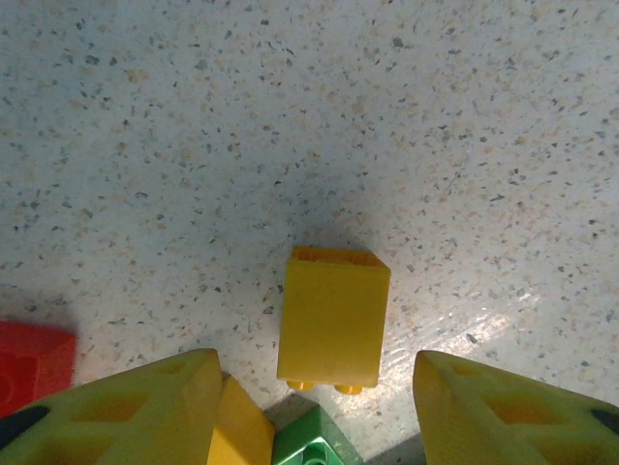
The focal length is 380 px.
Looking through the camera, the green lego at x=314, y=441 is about 134 mm away.
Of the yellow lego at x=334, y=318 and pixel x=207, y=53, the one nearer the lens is the yellow lego at x=334, y=318.
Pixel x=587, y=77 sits 137 mm from the camera.
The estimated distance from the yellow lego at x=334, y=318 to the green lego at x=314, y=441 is 53 mm.
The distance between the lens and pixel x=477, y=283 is 146 mm.
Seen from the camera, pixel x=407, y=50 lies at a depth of 136 mm.
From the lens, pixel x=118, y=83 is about 138 mm away.
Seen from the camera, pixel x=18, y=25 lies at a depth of 136 mm.
